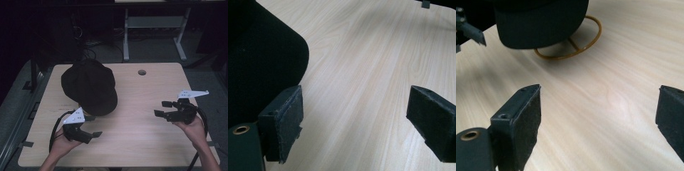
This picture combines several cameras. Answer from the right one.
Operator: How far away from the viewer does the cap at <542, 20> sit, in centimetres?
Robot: It's roughly 26.1 cm from the lens.
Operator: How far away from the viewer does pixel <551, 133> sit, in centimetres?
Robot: Around 26.2 cm.
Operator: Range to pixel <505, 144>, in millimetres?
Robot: The depth is 70 mm.
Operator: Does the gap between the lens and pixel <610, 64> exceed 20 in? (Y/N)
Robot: N
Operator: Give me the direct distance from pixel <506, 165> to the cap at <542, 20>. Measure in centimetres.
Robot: ~22.7 cm
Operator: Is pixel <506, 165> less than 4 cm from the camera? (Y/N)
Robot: N
